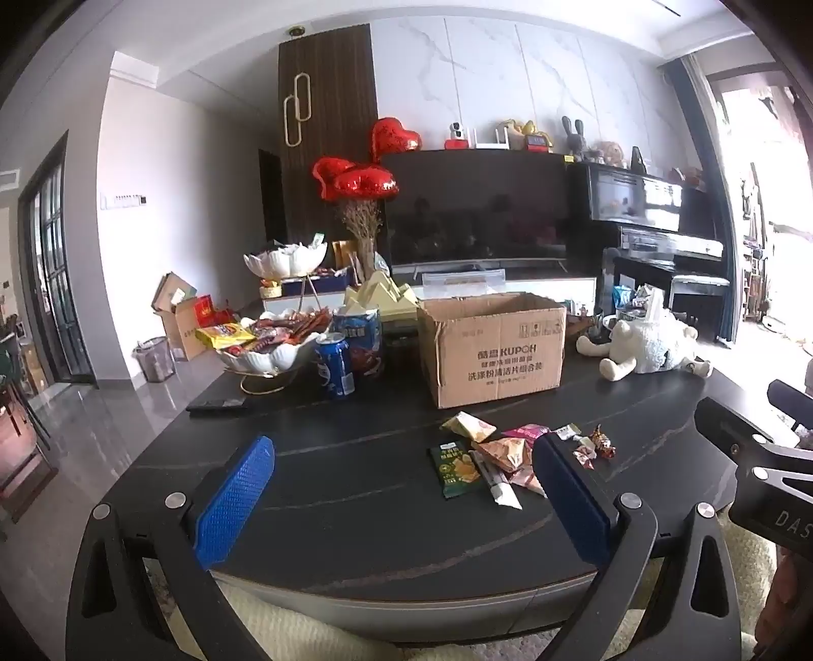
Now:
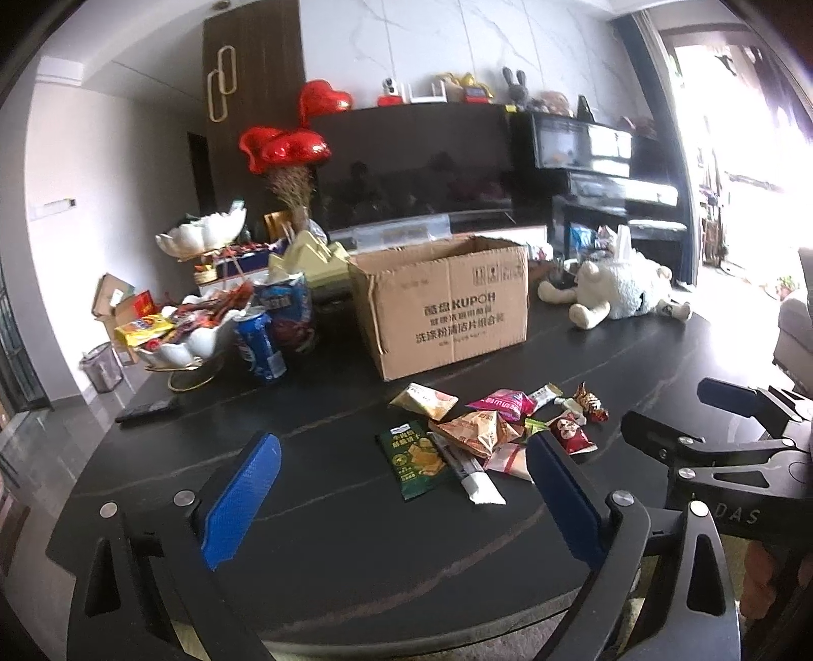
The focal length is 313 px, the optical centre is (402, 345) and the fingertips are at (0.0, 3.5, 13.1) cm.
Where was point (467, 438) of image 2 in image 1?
[499, 455]
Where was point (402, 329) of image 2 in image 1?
[458, 368]
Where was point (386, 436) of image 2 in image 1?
[436, 450]
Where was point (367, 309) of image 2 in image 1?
[431, 349]
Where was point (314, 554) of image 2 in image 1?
[367, 531]
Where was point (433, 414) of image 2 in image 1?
[475, 437]
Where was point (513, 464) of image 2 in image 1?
[532, 481]
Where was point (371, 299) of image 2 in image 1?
[436, 342]
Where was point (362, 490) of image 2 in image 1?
[411, 488]
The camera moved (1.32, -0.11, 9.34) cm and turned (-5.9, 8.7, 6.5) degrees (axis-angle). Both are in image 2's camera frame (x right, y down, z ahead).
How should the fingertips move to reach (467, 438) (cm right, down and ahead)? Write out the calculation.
In image 1: (499, 455)
Lens distortion: too large to triangulate
Depth ≈ 26.8 cm
Right of the camera ≈ 5.8 cm
Down from the camera ≈ 8.3 cm
Offset = (right, down, depth) - fingertips = (5.8, 8.3, 26.8) - (0.0, 3.5, 13.1) = (5.8, 4.8, 13.7) cm
Would the fingertips close on that exact spot? no
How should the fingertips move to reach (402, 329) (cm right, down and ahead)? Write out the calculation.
In image 1: (458, 368)
Lens distortion: small
Corrected for the turn = (458, 368) rotated by (5.9, -8.7, -6.5) degrees = (410, 332)
Shift in x = 410 - 402 = 8 px, too small to triangulate
Depth ≈ 38.6 cm
Right of the camera = (x - centre x) * depth / focal length = (402 - 402) * 38.6 / 313 = 0.0 cm
Down from the camera = (y - centre y) * depth / focal length = (329 - 345) * 38.6 / 313 = -2.0 cm
Offset = (right, down, depth) - fingertips = (0.0, -2.0, 38.6) - (0.0, 3.5, 13.1) = (0.0, -5.5, 25.5) cm
Would the fingertips close on that exact spot? no
